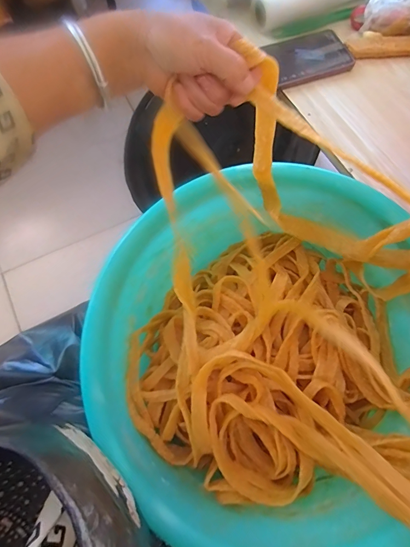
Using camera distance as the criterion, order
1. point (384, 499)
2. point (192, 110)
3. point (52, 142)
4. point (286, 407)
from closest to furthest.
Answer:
point (192, 110)
point (384, 499)
point (286, 407)
point (52, 142)

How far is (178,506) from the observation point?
0.385 metres

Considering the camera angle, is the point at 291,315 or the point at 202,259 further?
the point at 202,259

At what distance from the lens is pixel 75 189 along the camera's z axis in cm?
126.3

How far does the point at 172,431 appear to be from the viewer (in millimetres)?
430

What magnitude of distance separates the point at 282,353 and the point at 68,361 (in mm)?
284

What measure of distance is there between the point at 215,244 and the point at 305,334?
0.185 metres

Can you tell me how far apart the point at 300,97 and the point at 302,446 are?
1.451 feet

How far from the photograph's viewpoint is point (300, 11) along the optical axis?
1.653ft

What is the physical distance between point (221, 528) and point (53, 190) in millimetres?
1181

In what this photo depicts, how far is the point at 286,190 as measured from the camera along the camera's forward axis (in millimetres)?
454

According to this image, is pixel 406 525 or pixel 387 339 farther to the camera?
pixel 387 339

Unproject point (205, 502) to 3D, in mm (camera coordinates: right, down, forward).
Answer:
(2, 240, 403)

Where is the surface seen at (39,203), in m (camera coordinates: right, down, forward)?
(-0.586, -0.253, 1.286)

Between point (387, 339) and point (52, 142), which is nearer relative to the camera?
point (387, 339)

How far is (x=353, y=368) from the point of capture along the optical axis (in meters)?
0.465

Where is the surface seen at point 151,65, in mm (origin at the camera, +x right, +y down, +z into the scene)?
(-45, -176, 290)

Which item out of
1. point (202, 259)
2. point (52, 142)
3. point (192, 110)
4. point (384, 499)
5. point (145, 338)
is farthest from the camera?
point (52, 142)

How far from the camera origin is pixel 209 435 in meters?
0.406

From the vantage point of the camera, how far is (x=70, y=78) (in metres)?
0.275

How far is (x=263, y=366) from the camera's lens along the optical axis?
41.5 cm

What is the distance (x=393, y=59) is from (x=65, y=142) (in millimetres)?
997

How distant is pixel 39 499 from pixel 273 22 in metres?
0.611
